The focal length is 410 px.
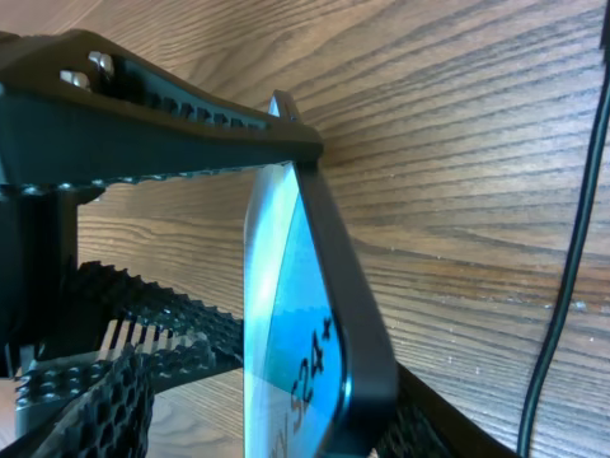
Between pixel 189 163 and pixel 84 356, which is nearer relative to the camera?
pixel 189 163

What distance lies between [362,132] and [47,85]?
0.580 feet

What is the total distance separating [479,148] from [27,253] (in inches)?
7.35

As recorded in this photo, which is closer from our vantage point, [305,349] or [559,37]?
[305,349]

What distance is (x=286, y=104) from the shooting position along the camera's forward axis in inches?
5.86

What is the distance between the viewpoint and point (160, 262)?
0.341 m

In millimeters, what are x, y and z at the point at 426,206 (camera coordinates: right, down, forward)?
(60, -11, 212)

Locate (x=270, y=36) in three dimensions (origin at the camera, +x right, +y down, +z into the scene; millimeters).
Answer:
(-22, -123, 261)

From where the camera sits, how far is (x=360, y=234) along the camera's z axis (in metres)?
0.233

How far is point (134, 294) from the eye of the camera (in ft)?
0.490

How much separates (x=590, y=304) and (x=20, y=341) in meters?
0.208

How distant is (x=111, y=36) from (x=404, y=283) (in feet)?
1.124

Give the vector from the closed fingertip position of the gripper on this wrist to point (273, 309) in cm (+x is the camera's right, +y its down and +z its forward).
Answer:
(0.0, -1.4, 1.0)

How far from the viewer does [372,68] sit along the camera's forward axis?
0.223 metres

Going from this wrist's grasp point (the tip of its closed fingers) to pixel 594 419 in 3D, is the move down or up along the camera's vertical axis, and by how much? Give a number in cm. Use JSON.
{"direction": "down", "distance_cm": 4.3}

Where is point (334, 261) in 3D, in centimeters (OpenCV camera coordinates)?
(0.5, 0.6, 7.4)

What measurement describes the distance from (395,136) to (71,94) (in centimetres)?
17.1

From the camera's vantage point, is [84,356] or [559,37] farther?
[559,37]

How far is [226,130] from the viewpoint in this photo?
0.306 feet

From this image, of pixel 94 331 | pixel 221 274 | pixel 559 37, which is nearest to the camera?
pixel 94 331

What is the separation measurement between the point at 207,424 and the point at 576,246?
278 mm

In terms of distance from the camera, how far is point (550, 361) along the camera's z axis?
18.5 centimetres

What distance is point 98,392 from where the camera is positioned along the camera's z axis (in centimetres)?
7.0

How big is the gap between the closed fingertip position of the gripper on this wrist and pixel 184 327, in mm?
61

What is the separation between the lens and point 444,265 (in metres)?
0.209

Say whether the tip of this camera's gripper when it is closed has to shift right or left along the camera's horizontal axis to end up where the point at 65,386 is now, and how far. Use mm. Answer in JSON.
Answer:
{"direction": "left", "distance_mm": 59}

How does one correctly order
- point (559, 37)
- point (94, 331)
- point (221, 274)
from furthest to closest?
point (221, 274), point (559, 37), point (94, 331)
